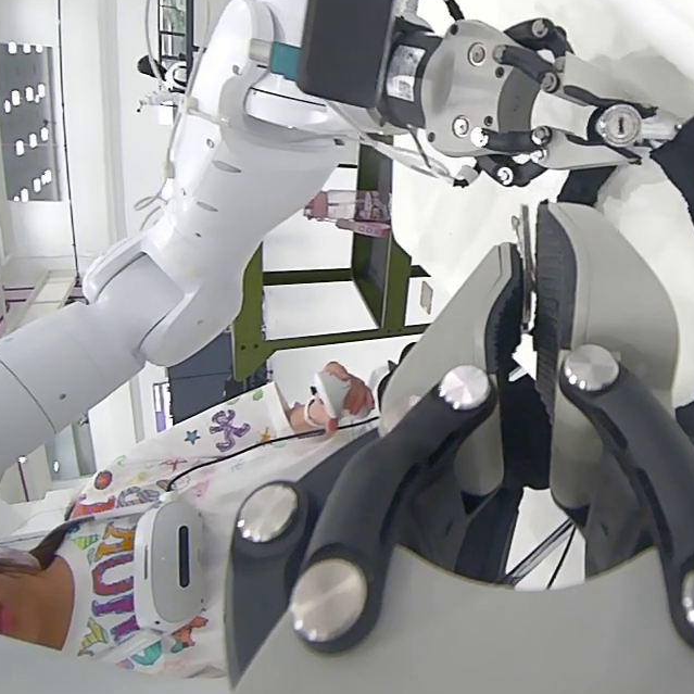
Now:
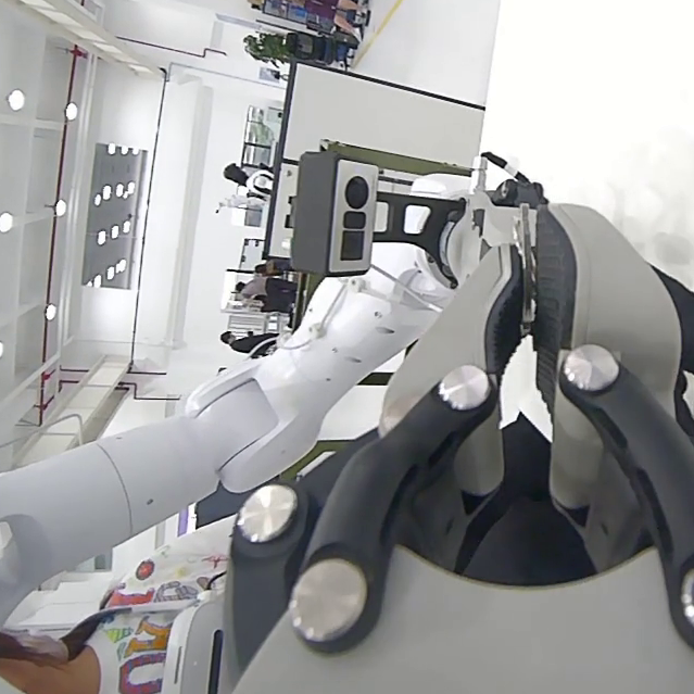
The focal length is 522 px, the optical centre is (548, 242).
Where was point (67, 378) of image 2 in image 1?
[13, 297]
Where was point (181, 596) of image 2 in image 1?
[143, 500]
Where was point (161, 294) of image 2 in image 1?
[96, 203]
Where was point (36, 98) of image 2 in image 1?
out of view
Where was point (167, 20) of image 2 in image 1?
out of view
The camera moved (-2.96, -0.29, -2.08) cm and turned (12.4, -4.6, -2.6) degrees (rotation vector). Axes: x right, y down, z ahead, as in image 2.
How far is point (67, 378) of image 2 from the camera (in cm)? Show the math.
Same point in image 1: (13, 297)
Lens distortion: too large to triangulate
Depth by eye ≈ 582.0 cm
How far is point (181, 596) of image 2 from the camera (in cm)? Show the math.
Same point in image 1: (143, 500)
Lens distortion: too large to triangulate
Depth by eye ≈ 64.0 cm
